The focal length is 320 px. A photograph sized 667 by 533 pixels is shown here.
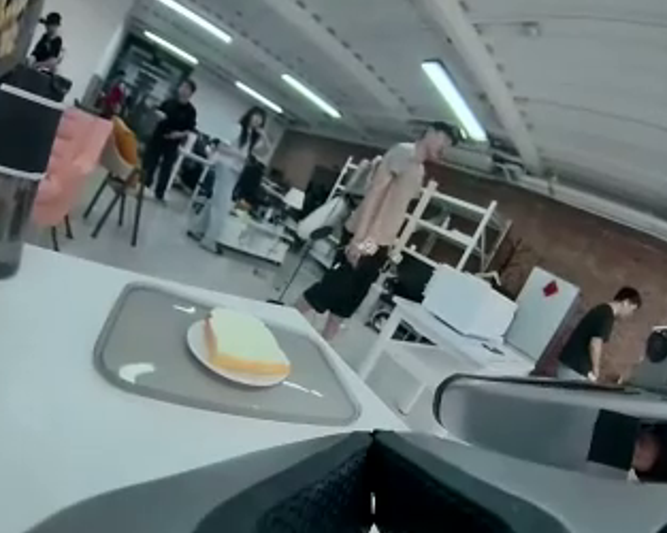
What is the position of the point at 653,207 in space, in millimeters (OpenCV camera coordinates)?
(3733, -713, 2699)

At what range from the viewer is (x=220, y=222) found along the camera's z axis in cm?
348.7

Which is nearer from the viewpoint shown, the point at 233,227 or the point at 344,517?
the point at 344,517

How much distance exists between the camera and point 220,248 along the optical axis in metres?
3.74

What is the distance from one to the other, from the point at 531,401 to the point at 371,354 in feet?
5.24

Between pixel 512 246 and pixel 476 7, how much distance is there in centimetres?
263.6

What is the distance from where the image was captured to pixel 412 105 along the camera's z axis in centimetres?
433.4

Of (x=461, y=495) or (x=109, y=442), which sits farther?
(x=109, y=442)

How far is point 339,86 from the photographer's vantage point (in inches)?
190.59

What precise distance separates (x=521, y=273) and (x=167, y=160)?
482.9 cm

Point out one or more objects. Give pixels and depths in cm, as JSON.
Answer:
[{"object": "bread", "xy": [246, 346], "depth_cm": 43.9}]

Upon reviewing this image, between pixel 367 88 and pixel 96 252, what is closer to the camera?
pixel 96 252

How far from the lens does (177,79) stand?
5.09 m

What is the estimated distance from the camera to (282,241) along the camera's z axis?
13.537ft

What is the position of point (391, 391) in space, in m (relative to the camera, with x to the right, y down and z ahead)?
(0.418, 0.938, 2.288)

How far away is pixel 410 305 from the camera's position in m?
1.56

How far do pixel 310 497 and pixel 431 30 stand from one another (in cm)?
351.0

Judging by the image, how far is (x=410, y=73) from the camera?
352.8cm
